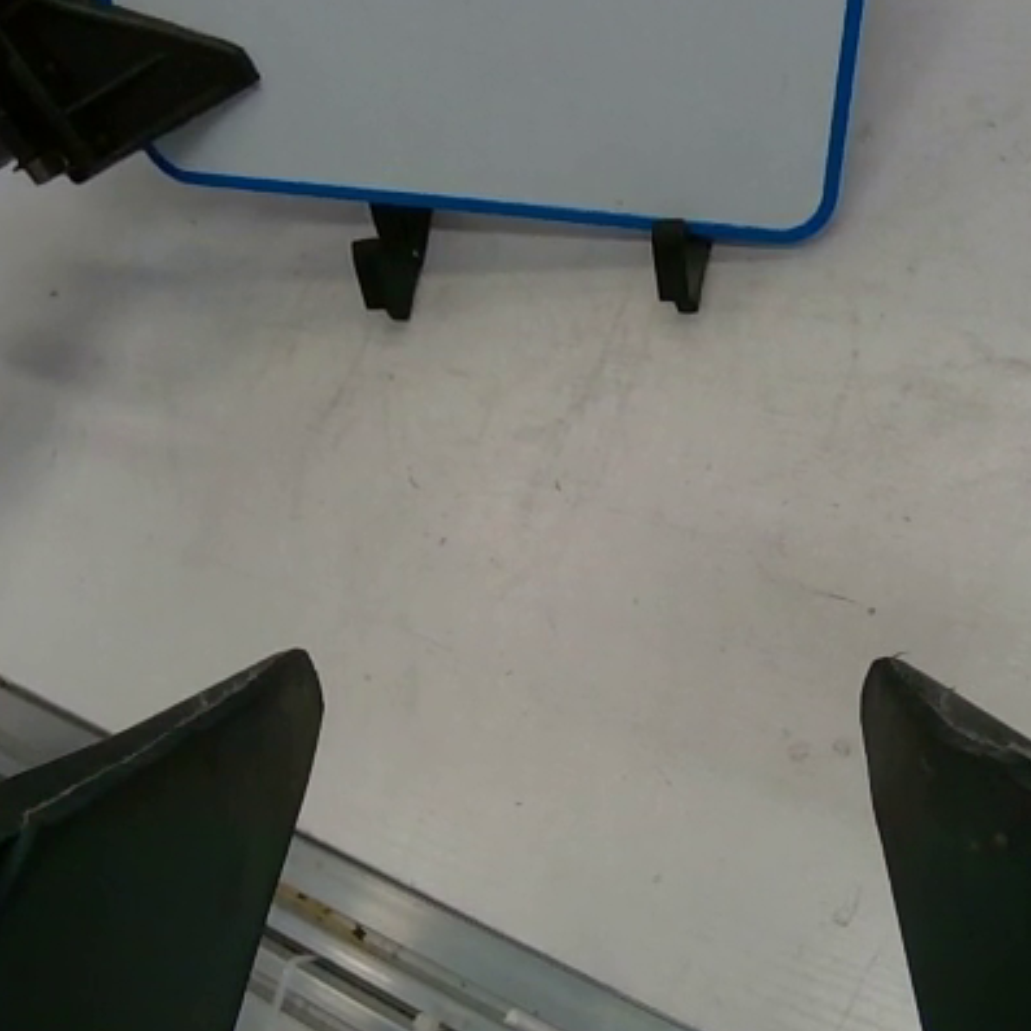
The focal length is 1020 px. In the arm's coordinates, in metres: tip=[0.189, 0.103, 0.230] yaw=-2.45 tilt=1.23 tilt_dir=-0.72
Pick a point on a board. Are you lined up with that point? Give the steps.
Board: at (627, 76)
Going straight down, the gripper lands at: (874, 793)
Error right in the picture ≈ -0.062 m
Error up in the picture ≈ 0.262 m
Picture right, in the arm's axes = (cos(yaw), sin(yaw)) = (cos(-2.45), sin(-2.45)) = (-0.770, -0.638)
Picture up, in the arm's axes = (-sin(yaw), cos(yaw)) = (0.638, -0.770)
Move = error right × picture right + error up × picture up = -0.062 × (-0.770, -0.638) + 0.262 × (0.638, -0.770) = (0.215, -0.162) m
Target = tip + move = (0.189, 0.103) + (0.215, -0.162) = (0.404, -0.059) m
Distance to move = √(0.215² + (-0.162)²) = 0.269 m
Lined up (within 0.02 m)? 0.269 ≥ 0.02, so no
